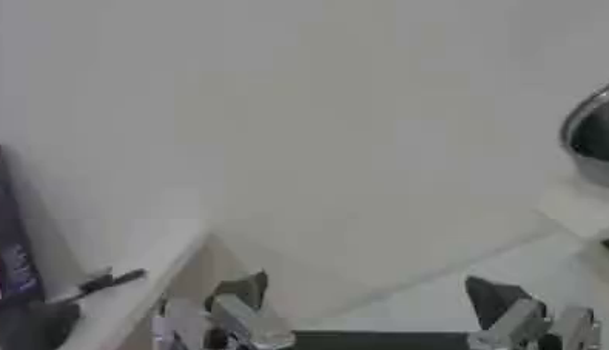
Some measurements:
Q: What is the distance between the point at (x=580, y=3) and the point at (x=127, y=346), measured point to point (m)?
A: That's roughly 0.843 m.
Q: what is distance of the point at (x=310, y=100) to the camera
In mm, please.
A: Roughly 713 mm from the viewpoint.
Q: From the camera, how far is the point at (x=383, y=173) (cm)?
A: Looks like 71.8 cm.
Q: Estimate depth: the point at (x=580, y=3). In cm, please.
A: Its depth is about 61.6 cm.
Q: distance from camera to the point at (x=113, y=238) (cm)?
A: About 81.9 cm from the camera.
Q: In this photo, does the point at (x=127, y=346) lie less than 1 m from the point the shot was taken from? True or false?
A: true
